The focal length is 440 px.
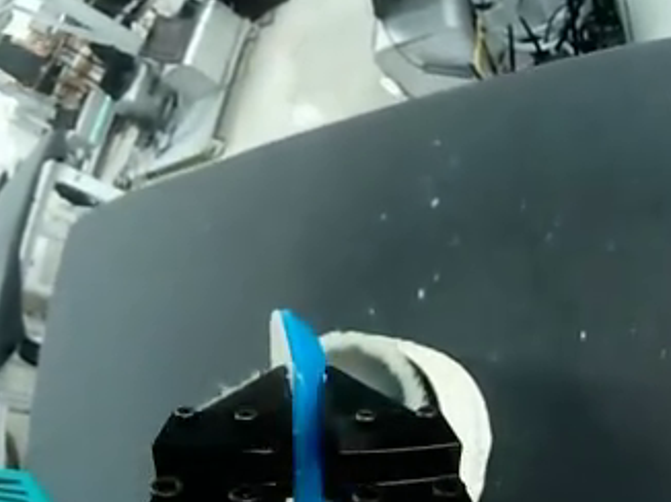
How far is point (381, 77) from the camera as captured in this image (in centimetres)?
130.8

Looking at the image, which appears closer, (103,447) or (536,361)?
(536,361)

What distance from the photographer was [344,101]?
137.5 cm

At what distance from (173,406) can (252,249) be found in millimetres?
124

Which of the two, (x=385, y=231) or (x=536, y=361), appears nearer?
(x=536, y=361)

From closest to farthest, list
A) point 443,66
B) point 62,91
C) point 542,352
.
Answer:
point 542,352, point 443,66, point 62,91

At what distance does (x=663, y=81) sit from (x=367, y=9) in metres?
1.564

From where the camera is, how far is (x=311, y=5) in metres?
1.695

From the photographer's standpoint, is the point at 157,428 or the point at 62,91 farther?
the point at 62,91

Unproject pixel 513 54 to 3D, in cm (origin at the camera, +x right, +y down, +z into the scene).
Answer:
(39.6, -41.8, 82.2)

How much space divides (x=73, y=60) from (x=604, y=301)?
12.528 ft

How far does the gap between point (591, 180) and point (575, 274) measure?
0.040 meters

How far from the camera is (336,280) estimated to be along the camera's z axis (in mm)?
223

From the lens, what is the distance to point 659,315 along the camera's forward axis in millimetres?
125

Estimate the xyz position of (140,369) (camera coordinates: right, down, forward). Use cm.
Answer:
(-15.3, 9.7, 31.5)

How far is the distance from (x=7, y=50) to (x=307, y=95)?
9.176 ft

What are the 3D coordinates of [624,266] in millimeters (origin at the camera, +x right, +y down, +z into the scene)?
(110, 8, 139)

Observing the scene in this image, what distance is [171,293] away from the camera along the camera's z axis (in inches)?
12.46

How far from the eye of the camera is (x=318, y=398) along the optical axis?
0.103 m

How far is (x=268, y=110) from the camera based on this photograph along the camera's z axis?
5.323 ft

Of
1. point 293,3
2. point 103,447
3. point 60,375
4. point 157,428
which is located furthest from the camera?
point 293,3

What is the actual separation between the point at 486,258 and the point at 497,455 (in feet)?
0.268

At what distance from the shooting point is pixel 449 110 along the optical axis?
8.29 inches
